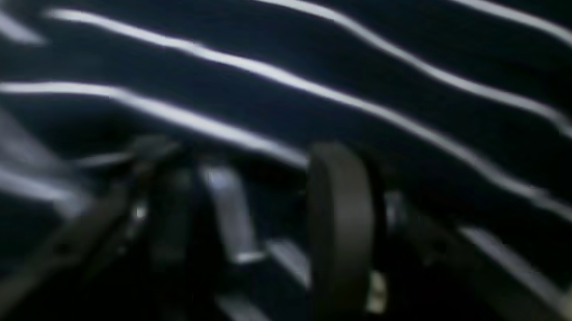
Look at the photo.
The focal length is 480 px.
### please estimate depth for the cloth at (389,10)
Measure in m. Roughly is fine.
0.16

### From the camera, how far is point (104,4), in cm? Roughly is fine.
15

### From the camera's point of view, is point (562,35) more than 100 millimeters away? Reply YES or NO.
YES

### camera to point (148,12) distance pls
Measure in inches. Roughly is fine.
6

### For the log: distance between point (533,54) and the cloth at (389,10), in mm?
50

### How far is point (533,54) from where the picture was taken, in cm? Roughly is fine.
17

